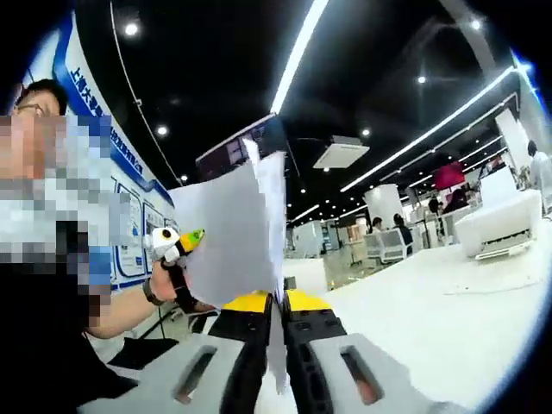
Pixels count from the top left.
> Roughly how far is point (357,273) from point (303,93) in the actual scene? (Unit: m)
3.88 m
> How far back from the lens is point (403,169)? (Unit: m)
4.66 m
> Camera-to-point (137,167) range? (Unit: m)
2.01 m
